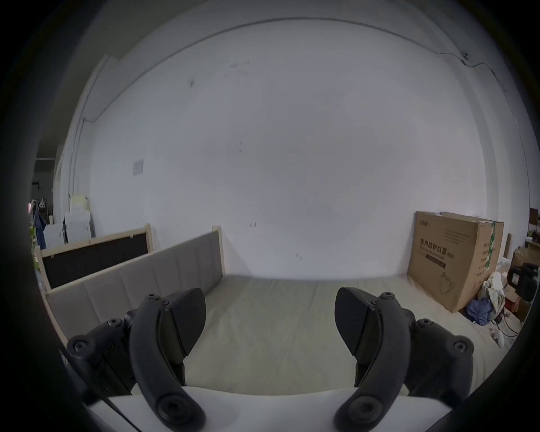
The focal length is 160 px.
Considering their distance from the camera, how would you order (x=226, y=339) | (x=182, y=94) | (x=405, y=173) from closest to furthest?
(x=226, y=339), (x=405, y=173), (x=182, y=94)

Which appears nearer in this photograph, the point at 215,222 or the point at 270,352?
the point at 270,352

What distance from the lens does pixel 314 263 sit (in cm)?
108.5

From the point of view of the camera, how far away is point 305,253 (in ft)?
3.59

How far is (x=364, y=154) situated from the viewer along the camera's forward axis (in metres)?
0.94

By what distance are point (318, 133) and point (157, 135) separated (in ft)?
5.47

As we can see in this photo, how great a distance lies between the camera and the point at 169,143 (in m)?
1.30

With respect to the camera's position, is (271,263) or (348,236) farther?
(271,263)

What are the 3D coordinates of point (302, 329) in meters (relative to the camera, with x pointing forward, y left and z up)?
(0.621, -0.152, -0.534)

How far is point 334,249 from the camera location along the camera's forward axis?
1.04m

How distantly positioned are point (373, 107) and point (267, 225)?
1.26 m

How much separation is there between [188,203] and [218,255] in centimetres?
56.3

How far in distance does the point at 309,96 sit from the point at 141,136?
6.445 ft

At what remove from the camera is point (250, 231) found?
1174 millimetres

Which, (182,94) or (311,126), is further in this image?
(182,94)

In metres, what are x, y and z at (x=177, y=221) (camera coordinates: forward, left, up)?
(1.336, 0.877, -0.047)

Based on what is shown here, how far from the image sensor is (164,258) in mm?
610

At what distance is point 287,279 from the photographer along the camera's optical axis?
1.14m

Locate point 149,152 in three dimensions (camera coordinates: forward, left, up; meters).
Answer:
(1.375, 1.366, 0.721)

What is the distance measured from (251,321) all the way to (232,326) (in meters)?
0.10

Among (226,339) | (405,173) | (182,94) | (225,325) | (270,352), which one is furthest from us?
(182,94)

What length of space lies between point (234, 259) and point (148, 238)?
1108 mm

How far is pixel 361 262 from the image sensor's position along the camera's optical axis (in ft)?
3.30
